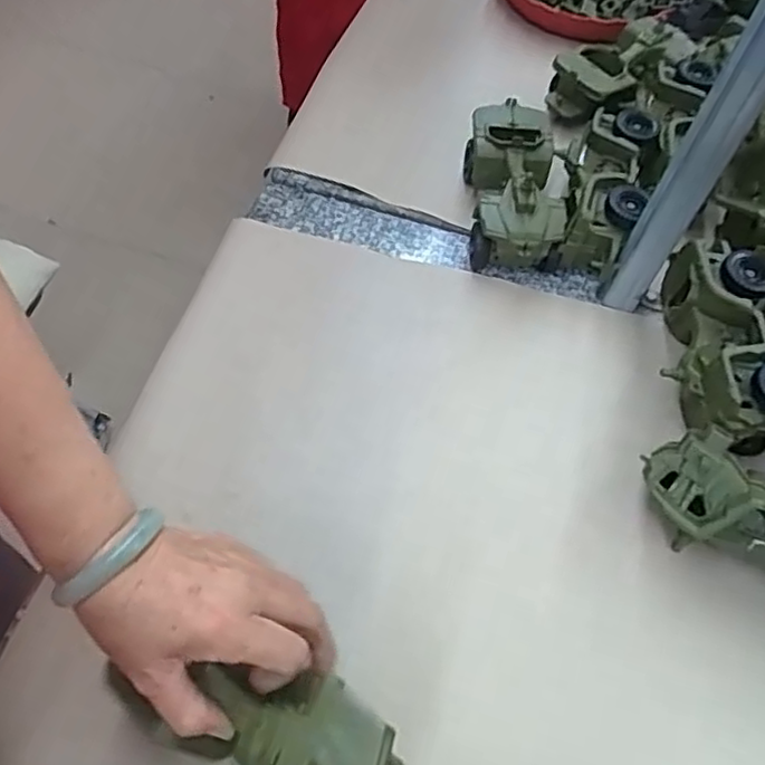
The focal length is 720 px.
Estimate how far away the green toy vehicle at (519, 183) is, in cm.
70.2
